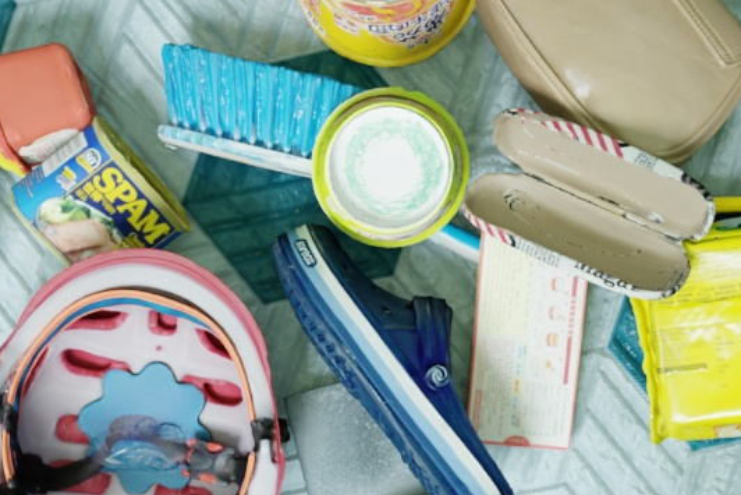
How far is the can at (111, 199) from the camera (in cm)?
90.7
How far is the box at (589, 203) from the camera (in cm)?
85.0
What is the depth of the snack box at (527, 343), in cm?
91.0
